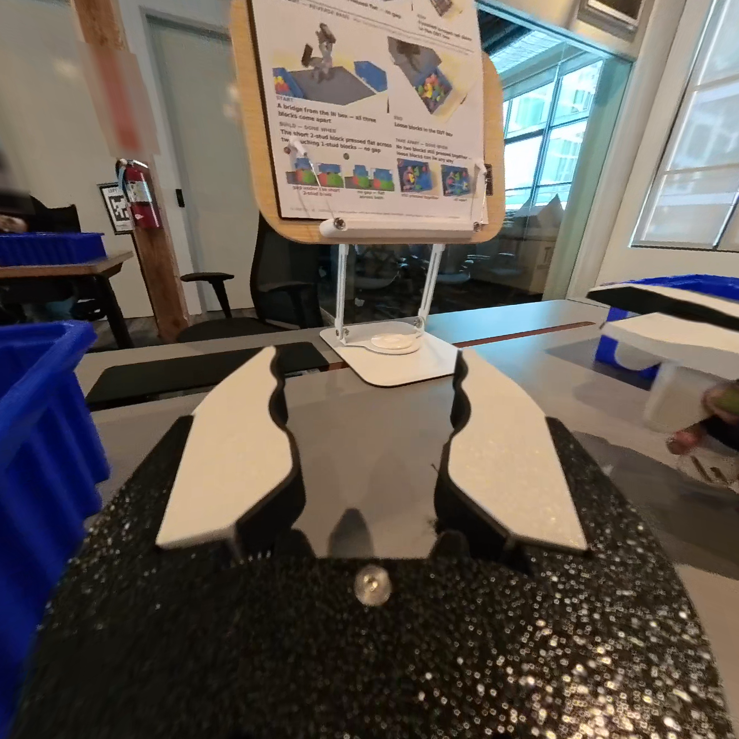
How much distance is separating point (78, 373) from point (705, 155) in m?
4.799

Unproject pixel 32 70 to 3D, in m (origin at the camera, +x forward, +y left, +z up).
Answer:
(2.340, 2.546, 2.258)

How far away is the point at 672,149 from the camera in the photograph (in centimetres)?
311.8

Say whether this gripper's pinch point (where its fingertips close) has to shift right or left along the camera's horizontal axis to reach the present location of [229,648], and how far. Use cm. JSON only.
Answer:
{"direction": "left", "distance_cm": 2.0}

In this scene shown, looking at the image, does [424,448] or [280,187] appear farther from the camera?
[280,187]

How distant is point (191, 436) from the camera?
0.082 m

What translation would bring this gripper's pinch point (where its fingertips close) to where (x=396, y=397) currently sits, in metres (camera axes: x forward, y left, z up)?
(0.185, -0.029, -0.039)

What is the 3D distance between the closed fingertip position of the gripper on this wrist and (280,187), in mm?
264

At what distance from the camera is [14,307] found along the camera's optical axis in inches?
46.57

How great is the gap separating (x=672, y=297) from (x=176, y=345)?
21.17 inches

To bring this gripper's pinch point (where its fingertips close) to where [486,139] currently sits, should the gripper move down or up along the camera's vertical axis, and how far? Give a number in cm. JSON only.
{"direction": "up", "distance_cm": 30.0}

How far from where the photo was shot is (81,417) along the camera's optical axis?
0.197m

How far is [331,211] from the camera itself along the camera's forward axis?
1.115 ft

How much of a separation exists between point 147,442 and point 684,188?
4743mm

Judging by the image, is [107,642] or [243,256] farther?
[243,256]

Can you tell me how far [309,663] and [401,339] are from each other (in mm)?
434

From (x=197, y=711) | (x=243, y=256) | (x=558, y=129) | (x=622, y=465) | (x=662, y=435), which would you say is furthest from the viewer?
(x=558, y=129)

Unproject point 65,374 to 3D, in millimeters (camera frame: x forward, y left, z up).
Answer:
(163, 159, -3)

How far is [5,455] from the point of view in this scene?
109mm

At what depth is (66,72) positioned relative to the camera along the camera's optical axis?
7.906ft

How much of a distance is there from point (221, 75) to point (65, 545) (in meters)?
3.962

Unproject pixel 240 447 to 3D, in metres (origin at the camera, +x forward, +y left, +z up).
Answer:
(0.079, 0.033, -0.020)

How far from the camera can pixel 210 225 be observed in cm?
317.6

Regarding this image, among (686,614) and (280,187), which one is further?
(280,187)

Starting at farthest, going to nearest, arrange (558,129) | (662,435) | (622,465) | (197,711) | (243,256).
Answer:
(558,129)
(243,256)
(662,435)
(622,465)
(197,711)

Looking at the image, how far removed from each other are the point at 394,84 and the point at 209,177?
3.468 meters

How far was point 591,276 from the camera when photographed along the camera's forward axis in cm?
377.7
